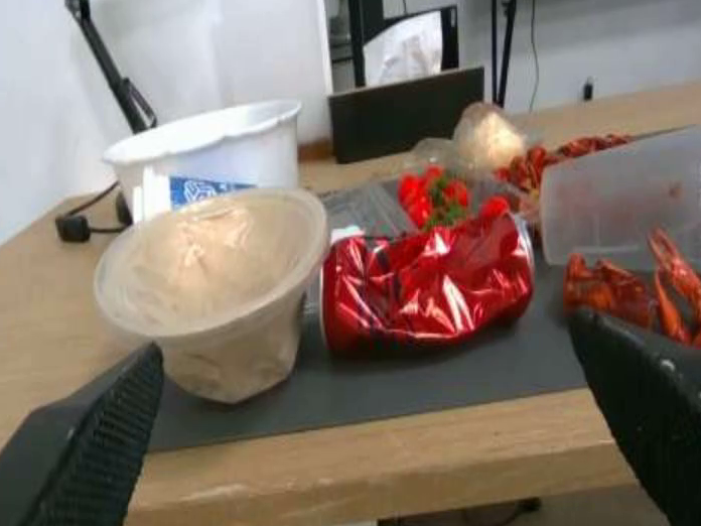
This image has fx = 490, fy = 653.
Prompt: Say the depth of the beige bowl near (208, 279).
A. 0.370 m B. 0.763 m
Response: A

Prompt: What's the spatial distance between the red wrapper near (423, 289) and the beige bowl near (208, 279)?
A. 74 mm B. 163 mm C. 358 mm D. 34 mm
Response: B

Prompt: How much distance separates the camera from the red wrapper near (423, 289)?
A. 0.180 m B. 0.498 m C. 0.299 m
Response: C

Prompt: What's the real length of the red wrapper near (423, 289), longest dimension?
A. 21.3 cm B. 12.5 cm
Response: B

